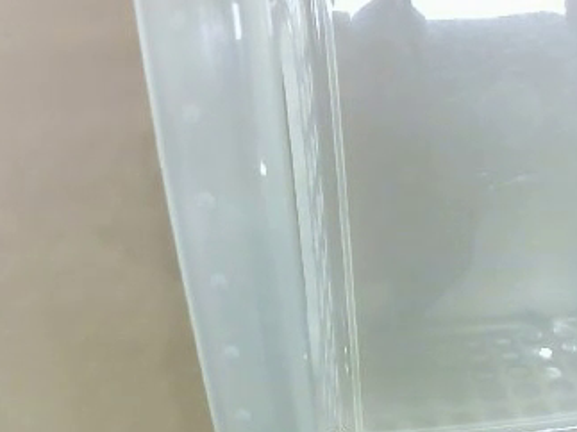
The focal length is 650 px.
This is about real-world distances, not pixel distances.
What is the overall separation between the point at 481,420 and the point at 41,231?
148 mm

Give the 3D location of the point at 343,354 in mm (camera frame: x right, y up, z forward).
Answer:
(18, -44, 203)

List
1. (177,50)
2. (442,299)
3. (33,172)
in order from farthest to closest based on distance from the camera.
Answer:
(442,299) → (33,172) → (177,50)

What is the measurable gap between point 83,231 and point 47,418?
7.0 cm

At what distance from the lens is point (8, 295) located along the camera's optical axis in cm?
18.0

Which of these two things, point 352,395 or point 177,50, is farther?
point 352,395

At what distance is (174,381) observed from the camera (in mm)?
186

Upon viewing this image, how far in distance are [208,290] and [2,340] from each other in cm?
13.7

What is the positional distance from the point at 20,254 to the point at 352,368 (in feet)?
0.365

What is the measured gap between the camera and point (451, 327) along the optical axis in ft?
0.657

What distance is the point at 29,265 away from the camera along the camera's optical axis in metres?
0.176

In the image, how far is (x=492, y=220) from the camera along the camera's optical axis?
0.186 metres

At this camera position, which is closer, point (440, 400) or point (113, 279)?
point (113, 279)

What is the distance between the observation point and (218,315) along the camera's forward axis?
80 mm

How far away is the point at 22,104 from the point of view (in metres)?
0.160

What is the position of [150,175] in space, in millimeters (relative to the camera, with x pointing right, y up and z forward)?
(-36, 11, 166)

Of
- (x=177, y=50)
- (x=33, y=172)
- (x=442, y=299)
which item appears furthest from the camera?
(x=442, y=299)

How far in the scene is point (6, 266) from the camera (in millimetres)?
177

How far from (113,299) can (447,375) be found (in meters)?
0.110

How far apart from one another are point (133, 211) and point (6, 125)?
4.2 centimetres

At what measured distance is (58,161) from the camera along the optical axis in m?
0.165

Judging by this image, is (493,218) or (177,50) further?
(493,218)

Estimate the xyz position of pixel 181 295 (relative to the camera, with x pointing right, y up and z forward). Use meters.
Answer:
(-0.030, -0.022, 0.177)
